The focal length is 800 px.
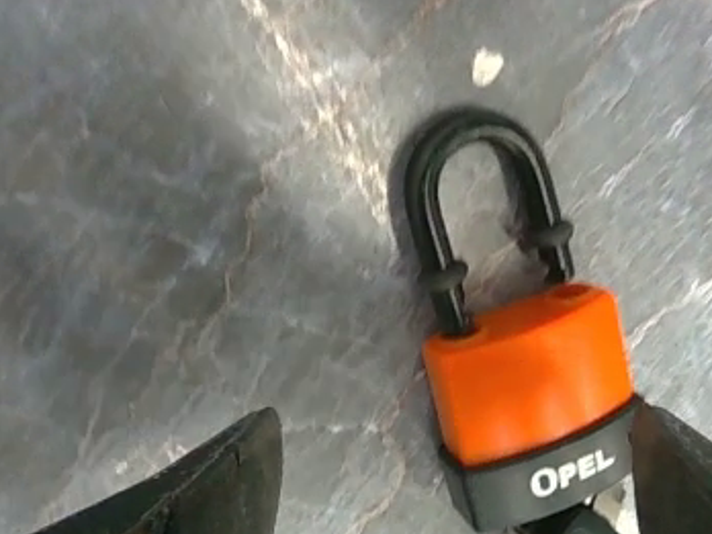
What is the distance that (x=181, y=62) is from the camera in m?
0.144

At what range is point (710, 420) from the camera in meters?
0.205

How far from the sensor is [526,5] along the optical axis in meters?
0.160

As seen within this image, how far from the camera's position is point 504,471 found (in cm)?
15.9

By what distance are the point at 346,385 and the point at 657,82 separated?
9.5cm

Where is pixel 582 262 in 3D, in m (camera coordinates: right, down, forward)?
(0.052, -0.001, 0.180)

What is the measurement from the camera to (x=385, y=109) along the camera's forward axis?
6.17 inches

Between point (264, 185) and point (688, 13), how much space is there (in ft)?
0.327

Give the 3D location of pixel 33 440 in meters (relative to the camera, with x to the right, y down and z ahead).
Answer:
(-0.058, 0.032, 0.152)

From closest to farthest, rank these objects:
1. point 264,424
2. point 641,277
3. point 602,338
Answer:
point 264,424
point 602,338
point 641,277

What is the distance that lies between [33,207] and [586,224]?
11.0 cm

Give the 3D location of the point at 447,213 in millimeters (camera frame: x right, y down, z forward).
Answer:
(19, -11, 166)

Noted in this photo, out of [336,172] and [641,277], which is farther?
[641,277]

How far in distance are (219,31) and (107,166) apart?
3.0cm

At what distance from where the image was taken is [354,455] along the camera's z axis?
174mm

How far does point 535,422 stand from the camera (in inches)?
6.26

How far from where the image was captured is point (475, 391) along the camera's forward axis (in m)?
0.158

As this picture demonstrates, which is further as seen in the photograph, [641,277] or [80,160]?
[641,277]

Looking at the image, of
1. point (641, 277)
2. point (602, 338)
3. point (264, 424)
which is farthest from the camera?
point (641, 277)

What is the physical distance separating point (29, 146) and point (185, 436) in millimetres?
60

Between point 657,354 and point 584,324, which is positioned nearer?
point 584,324

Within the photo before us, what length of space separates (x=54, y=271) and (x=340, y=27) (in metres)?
0.066

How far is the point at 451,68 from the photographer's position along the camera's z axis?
158 mm
